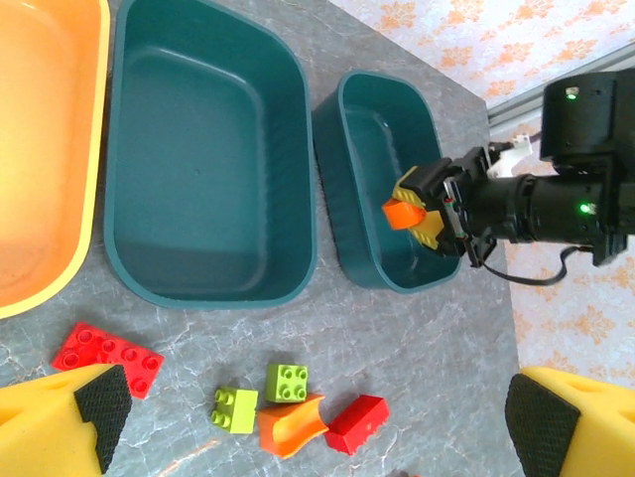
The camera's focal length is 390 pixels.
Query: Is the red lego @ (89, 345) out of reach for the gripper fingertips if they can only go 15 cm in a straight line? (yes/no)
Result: yes
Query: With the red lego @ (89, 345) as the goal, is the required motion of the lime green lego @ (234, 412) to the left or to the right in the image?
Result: left
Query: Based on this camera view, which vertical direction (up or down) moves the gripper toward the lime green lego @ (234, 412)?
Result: down
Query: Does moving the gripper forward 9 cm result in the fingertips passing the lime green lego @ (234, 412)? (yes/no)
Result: no
